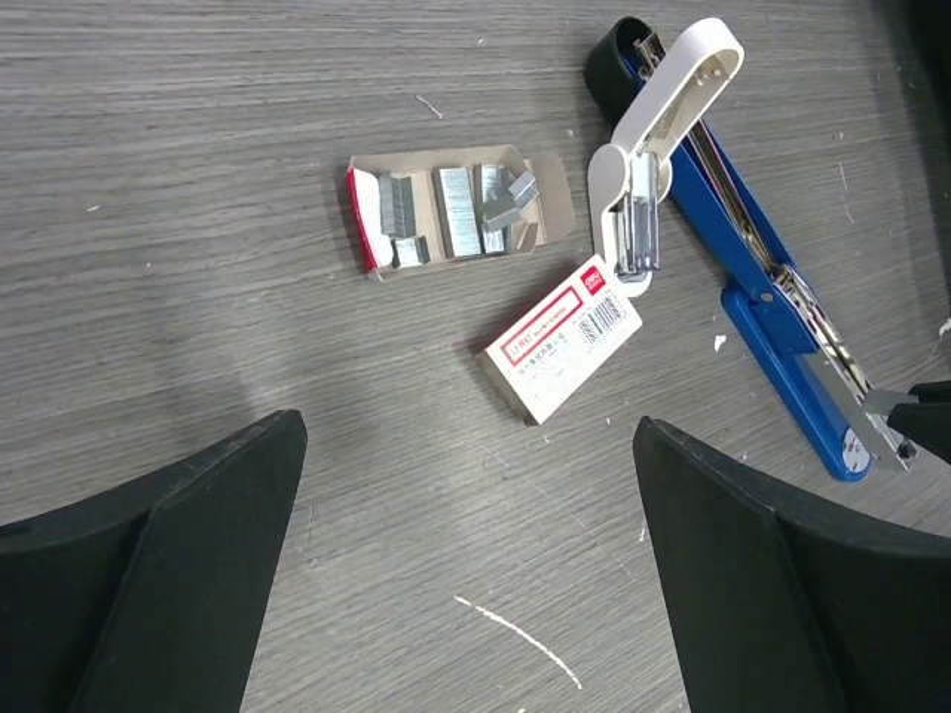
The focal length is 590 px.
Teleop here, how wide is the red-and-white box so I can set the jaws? 3.7 cm
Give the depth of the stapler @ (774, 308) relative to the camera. 28.9 cm
